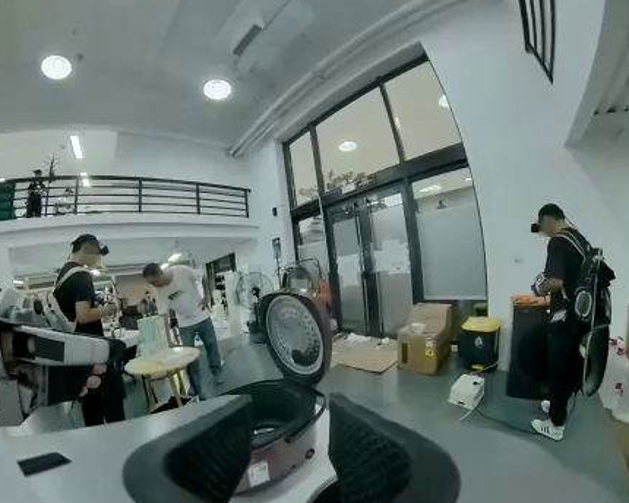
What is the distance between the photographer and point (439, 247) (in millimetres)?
2871

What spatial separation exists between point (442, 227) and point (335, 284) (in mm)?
2053

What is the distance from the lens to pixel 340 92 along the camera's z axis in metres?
3.666

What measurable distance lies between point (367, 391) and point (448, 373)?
3.079 ft

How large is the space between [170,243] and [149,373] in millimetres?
3930

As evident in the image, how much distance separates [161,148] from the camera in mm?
3974

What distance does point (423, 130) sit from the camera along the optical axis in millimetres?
2973

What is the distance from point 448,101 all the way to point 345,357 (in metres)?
3.774

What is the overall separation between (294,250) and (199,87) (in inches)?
153.32

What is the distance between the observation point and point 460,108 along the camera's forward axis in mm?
2404

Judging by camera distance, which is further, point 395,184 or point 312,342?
point 395,184

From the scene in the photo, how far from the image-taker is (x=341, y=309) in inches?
156.61

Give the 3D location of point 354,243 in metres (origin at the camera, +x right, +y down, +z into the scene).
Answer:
(0.691, -0.145, 3.806)

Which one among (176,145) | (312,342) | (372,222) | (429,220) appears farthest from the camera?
(176,145)

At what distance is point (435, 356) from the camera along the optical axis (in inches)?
81.00

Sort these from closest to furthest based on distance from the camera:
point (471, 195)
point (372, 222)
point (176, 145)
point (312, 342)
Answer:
1. point (312, 342)
2. point (471, 195)
3. point (372, 222)
4. point (176, 145)

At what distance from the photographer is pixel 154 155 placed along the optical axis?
384.4cm

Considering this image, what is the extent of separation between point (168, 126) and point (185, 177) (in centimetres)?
122.3

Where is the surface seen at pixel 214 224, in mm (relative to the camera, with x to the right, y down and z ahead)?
(-2128, -622, 4468)

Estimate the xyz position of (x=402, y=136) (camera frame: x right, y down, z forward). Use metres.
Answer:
(1.363, -1.782, 3.196)

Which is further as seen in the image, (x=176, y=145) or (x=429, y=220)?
(x=176, y=145)

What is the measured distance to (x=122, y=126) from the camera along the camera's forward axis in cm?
324.9

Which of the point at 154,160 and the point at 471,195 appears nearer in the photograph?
the point at 471,195
